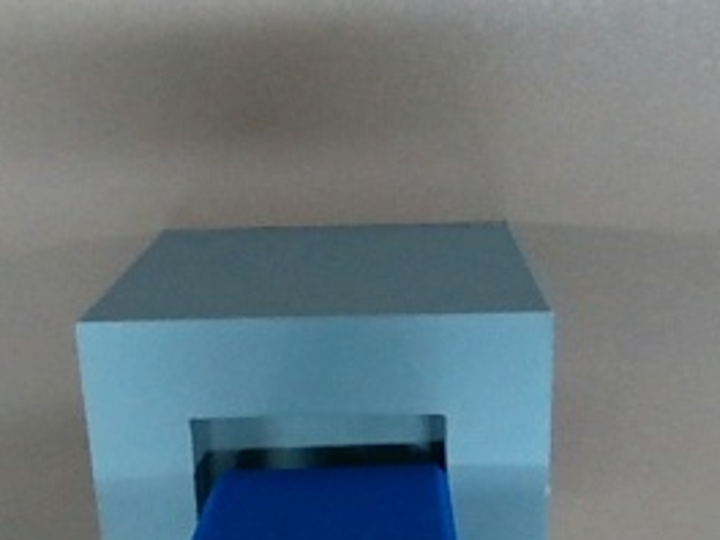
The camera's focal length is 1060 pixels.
Q: distance camera the surface at (x=143, y=17)
Reply in plain English.
A: The camera is 261 millimetres from the surface at (x=143, y=17).
Q: Work out how far the surface at (x=484, y=282) is from the surface at (x=45, y=181). Reply in plain English.
A: About 121 millimetres apart.
Q: please estimate depth for the surface at (x=285, y=159)
Reply in plain English.
A: Maybe 270 millimetres.
Q: What's the camera's distance to the surface at (x=45, y=181)? Reply in plain English.
A: It's 272 millimetres away.
Q: Compare the depth of the surface at (x=380, y=331) and the surface at (x=530, y=28); which is closer to the camera? Reply in plain English.
A: It's the surface at (x=380, y=331).
Q: Judge whether the surface at (x=246, y=28) lies more than 100 millimetres away from the camera. True or false?
A: true
Q: Need depth of the surface at (x=484, y=282) from the camera. Reply in plain English.
A: About 219 millimetres from the camera.
Q: If you measured straight from the surface at (x=143, y=17) to the surface at (x=246, y=28) with a ruler, what would you get? Reply in plain English.
A: Roughly 25 millimetres in a straight line.
